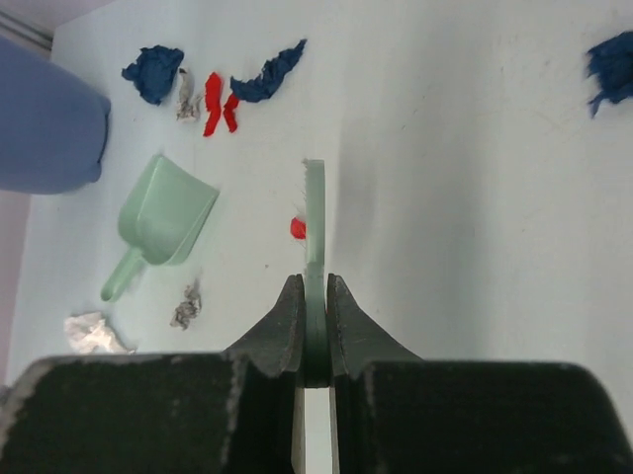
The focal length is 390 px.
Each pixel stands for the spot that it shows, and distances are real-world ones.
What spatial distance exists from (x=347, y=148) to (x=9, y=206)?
708 mm

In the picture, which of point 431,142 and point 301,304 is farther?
point 431,142

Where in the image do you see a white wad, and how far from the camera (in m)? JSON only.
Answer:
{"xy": [91, 333], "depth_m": 0.564}

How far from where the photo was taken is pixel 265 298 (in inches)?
17.45

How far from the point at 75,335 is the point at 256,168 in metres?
0.395

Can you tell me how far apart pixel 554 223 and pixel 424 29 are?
22.9 centimetres

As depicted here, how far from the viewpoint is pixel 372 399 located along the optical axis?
0.033 m

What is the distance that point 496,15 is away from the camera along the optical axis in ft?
1.163

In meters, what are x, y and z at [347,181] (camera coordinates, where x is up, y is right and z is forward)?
(0.062, 0.028, 0.409)

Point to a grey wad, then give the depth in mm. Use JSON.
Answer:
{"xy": [186, 306], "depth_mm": 492}

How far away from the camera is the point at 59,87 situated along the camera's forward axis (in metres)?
0.550

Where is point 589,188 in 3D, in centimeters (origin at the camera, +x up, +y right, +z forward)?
(4.1, 21.5, 30.5)

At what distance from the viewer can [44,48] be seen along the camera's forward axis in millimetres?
779

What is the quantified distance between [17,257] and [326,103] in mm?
700

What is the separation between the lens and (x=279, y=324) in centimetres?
9.6

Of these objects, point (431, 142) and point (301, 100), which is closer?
point (431, 142)

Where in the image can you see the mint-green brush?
(315, 212)

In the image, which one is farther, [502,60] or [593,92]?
[502,60]

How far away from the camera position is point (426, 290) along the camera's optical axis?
35.7 centimetres

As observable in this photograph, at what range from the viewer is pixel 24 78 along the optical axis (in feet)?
1.665
